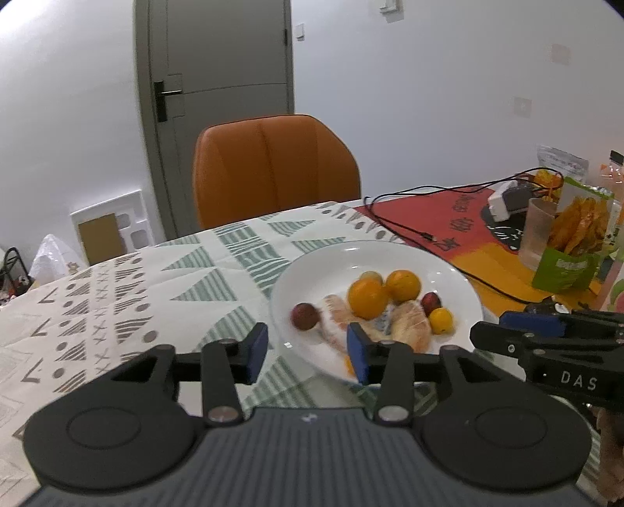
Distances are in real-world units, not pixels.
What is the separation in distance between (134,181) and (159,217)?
26.6cm

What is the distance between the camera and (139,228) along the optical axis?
4.762ft

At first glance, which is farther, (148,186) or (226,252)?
(148,186)

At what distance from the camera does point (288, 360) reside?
251mm

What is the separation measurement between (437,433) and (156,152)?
168.1cm

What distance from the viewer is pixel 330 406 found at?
8.29 inches

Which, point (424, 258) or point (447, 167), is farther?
point (447, 167)

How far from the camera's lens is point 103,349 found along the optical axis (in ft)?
0.806

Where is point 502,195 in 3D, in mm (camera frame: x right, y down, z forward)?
(391, -132, 485)

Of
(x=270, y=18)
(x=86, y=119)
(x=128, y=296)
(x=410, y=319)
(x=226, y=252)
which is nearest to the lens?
(x=410, y=319)

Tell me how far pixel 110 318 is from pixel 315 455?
13.31 inches

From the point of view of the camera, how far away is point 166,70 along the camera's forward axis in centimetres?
115.3

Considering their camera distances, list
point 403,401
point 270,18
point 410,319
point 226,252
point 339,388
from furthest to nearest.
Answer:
1. point 270,18
2. point 226,252
3. point 410,319
4. point 339,388
5. point 403,401

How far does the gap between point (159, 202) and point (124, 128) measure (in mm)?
488

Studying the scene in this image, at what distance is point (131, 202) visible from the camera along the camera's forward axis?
138.0cm

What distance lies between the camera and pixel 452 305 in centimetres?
27.6

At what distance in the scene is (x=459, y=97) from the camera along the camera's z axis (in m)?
0.698

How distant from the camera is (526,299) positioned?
309 mm

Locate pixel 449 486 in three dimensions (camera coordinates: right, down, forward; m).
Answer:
(0.025, 0.040, 0.035)

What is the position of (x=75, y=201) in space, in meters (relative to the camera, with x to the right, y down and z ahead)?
(-1.312, -0.334, 1.205)

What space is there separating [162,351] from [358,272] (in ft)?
0.908

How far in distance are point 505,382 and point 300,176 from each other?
79.5 cm

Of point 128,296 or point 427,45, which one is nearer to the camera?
point 128,296
